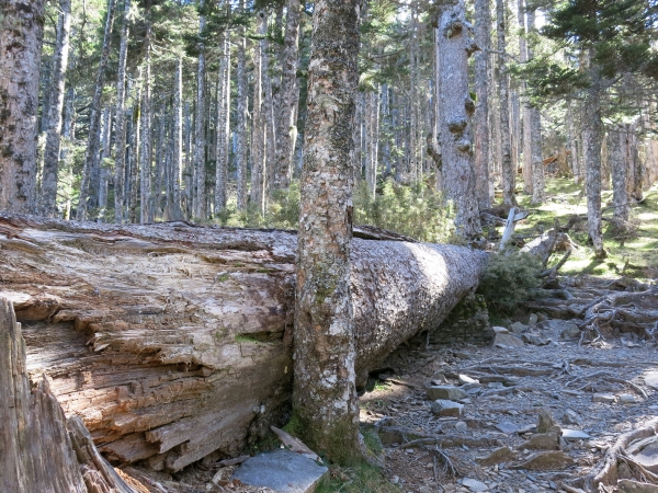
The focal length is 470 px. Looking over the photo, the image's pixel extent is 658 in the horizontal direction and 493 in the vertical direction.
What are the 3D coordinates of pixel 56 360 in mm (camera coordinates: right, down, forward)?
(-1235, 519, 2107)

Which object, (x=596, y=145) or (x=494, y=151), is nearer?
(x=596, y=145)

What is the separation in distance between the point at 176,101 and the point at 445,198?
655 inches

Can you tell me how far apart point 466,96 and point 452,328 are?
17.7 ft

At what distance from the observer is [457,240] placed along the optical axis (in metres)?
9.76

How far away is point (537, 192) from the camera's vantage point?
2122 cm

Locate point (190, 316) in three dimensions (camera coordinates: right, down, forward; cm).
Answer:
(-81, 41, 272)

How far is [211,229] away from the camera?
3.77 metres

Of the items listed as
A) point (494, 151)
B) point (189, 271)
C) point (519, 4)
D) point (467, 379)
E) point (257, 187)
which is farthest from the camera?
point (494, 151)

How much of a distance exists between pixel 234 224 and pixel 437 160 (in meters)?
5.30

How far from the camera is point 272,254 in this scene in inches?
150

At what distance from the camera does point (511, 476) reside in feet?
11.2

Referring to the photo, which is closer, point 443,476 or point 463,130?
point 443,476

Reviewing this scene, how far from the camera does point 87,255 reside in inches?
105

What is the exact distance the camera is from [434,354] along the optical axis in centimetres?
670

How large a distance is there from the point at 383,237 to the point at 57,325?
4411mm

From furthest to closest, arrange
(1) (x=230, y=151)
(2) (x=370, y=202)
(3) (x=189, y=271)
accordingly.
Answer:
(1) (x=230, y=151) > (2) (x=370, y=202) > (3) (x=189, y=271)

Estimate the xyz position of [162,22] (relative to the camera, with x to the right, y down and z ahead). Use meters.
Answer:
(-7.77, -10.49, 21.75)

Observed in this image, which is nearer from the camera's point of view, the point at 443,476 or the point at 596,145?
the point at 443,476

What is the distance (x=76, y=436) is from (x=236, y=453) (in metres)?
1.33

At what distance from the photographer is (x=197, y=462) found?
2.69 meters

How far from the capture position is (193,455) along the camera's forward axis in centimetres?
258

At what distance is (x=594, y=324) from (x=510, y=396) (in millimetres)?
3590
